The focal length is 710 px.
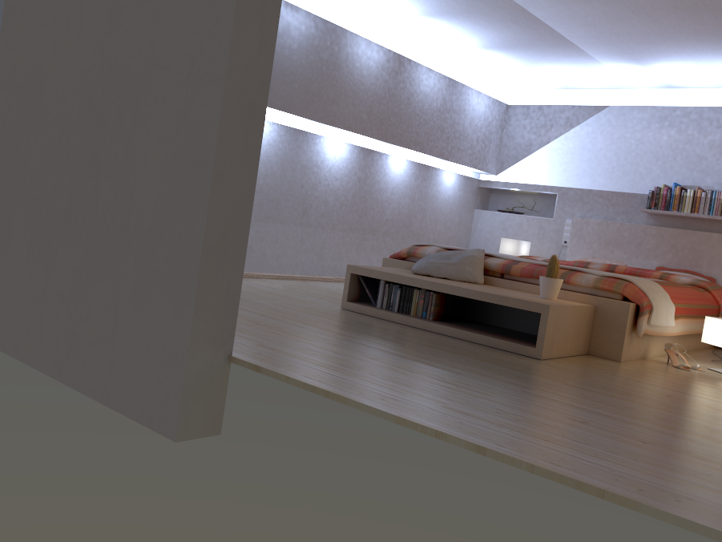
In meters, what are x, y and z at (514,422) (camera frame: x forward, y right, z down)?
(2.43, 0.53, 0.52)

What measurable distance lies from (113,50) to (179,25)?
48 centimetres

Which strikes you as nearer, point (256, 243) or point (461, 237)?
point (256, 243)

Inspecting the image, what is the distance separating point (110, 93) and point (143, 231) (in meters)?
0.68

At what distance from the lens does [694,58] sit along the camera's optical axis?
5.91 m

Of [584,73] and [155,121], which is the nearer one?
[155,121]

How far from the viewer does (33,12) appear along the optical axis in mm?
3653

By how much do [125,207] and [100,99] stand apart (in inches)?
21.7

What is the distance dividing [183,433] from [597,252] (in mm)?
5620

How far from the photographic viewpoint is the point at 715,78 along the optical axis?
639 centimetres

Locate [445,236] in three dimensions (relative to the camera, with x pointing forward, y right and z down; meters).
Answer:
(8.04, 0.96, -0.39)

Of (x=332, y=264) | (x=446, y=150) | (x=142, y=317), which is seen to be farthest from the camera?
(x=446, y=150)

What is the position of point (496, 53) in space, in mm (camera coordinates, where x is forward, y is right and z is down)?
(6714, 1292, -2075)

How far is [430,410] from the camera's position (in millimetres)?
2438

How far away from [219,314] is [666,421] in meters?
1.81

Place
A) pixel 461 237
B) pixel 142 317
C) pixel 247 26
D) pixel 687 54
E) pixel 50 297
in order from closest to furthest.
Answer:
pixel 247 26
pixel 142 317
pixel 50 297
pixel 687 54
pixel 461 237

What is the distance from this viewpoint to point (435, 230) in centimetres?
788

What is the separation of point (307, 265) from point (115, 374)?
3515mm

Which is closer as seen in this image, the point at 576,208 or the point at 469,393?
the point at 469,393

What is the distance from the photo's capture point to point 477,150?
7874mm

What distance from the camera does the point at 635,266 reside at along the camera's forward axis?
7074 mm

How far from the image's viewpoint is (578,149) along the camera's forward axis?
25.0 feet

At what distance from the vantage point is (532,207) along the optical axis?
812cm
